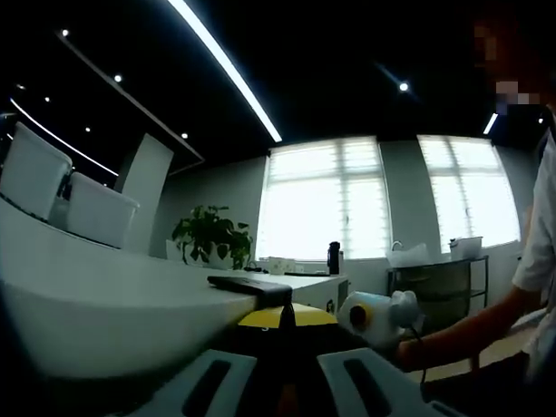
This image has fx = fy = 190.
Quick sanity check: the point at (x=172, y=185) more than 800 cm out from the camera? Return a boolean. False
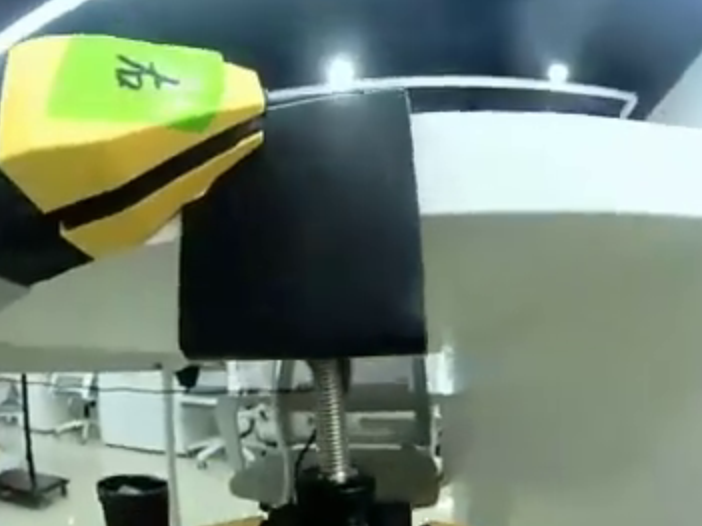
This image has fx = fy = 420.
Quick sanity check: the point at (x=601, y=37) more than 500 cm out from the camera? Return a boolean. False
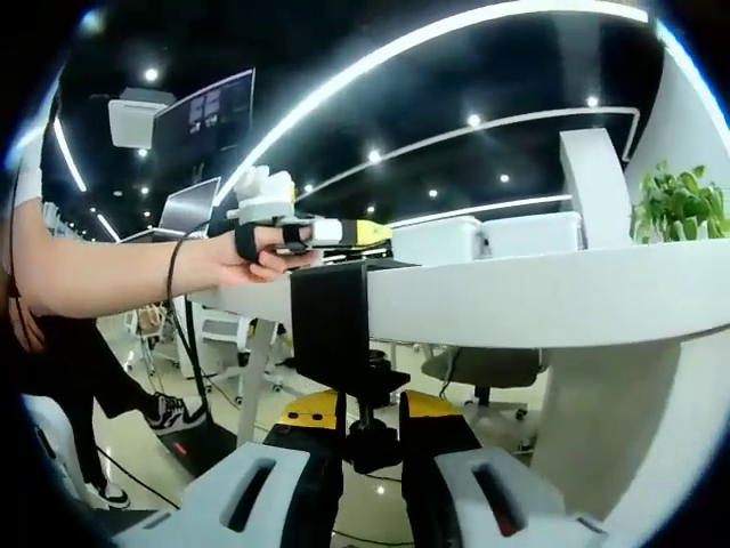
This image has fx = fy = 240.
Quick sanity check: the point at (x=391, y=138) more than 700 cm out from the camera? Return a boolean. False
